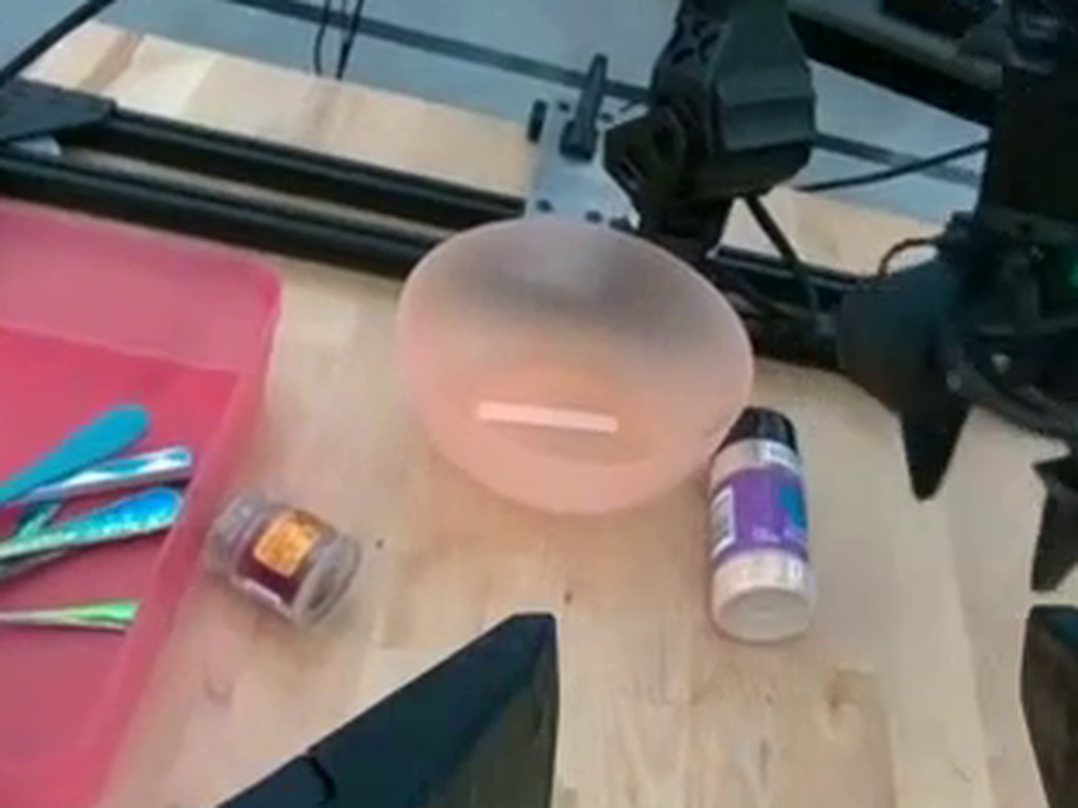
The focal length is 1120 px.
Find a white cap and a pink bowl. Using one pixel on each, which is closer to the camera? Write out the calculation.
White cap: at (761, 609), depth ≈ 51.0 cm
Pink bowl: at (571, 364), depth ≈ 60.0 cm
Compare the depths: 51.0 < 60.0
Closer to the camera: white cap
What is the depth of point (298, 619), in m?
0.46
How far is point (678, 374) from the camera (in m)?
0.59
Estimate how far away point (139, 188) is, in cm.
60.1
